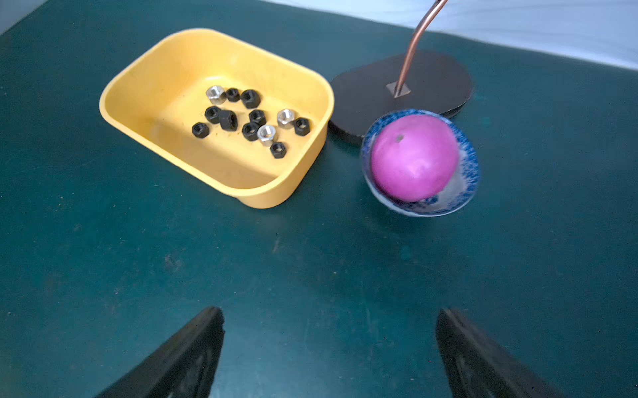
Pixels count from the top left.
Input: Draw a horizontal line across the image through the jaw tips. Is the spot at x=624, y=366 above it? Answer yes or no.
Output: no
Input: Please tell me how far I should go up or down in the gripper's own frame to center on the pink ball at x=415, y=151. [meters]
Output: up: 0.030 meters
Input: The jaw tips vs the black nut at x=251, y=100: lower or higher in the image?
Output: lower
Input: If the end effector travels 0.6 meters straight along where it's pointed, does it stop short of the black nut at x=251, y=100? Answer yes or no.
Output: no
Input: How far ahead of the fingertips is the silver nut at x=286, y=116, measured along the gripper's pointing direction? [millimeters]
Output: approx. 264 millimeters
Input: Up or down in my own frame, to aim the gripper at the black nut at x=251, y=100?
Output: up
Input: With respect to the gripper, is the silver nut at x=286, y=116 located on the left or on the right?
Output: left
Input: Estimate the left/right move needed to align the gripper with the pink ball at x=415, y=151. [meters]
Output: right: 0.082 meters
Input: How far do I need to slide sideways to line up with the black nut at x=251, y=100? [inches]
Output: left: 4.1 inches
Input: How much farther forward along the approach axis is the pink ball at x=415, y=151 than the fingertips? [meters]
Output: approx. 0.137 meters
